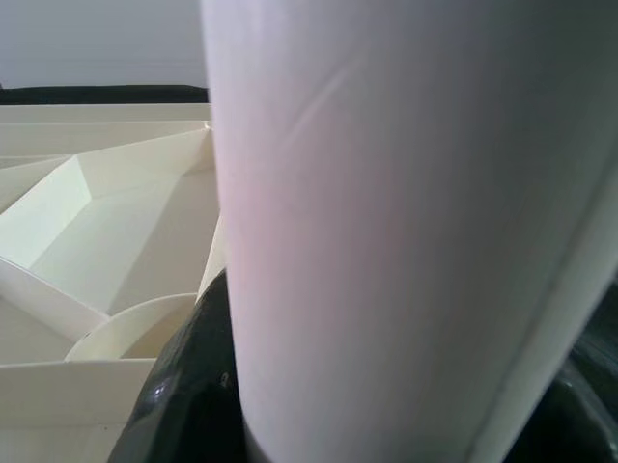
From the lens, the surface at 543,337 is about 5.6 cm away.
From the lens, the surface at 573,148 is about 4.1 cm away.
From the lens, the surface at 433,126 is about 3.9 cm away.
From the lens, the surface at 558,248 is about 4.8 cm away.
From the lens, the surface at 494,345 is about 5.3 cm away.
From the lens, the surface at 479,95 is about 3.8 cm away.
